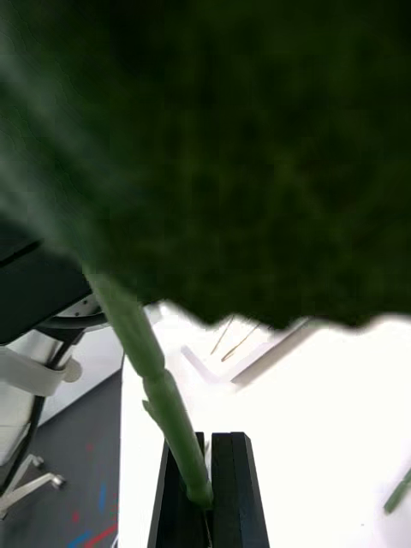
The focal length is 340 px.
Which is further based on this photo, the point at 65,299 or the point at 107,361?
the point at 107,361

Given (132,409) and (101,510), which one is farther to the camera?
(101,510)

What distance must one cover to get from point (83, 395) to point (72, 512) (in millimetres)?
893

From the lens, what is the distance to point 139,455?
0.551 m

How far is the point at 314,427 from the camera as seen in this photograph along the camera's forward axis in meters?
0.406

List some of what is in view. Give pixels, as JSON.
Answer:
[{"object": "broad leaf", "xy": [223, 153]}]

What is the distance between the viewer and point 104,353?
2.378 m

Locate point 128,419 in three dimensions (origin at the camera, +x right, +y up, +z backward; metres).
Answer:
(-0.140, -0.280, -0.652)

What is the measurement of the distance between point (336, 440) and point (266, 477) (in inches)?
3.65

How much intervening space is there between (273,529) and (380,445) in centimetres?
14.1

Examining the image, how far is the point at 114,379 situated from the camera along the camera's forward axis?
2.450 meters

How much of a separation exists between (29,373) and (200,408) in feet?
1.253

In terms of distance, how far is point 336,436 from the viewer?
15.04 inches

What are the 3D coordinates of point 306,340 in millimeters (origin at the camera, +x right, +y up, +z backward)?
(168, -104, -535)

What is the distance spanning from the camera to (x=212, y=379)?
1.713ft

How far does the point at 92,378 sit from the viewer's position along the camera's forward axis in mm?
2399

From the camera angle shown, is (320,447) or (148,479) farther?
(148,479)

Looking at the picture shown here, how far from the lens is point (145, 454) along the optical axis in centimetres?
54.3
